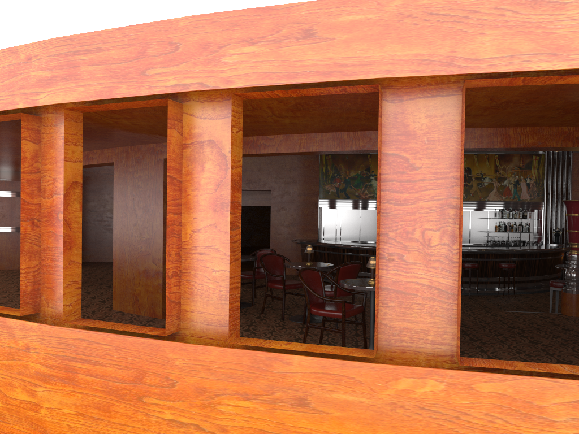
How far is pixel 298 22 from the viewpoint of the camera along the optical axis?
268cm

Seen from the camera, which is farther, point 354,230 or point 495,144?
point 354,230

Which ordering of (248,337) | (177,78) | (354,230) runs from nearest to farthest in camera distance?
(177,78) < (248,337) < (354,230)

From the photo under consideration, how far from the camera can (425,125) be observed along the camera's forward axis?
107 inches

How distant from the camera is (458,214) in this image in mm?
2677

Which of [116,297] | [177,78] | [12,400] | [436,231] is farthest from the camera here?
[116,297]

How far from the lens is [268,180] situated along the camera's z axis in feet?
47.7

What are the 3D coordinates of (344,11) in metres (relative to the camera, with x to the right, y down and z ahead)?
(0.28, -1.11, 2.61)

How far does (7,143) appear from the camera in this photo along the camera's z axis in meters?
6.63

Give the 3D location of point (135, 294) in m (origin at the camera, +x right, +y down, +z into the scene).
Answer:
(-2.06, 0.94, 6.69)

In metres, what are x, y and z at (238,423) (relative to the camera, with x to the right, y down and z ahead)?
(-0.29, 1.13, 2.83)

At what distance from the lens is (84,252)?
13584 millimetres

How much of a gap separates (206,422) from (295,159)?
12.0 m

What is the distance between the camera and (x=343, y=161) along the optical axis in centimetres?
1460

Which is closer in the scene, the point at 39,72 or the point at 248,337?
the point at 39,72

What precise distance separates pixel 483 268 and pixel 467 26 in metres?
9.89

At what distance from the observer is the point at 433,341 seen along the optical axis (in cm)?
272

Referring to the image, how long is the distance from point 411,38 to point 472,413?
1892 millimetres

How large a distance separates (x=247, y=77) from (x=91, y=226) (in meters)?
12.0

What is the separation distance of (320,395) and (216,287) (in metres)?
0.91

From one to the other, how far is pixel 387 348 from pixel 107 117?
11.2ft

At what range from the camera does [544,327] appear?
6265 mm

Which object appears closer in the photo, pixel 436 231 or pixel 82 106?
pixel 436 231
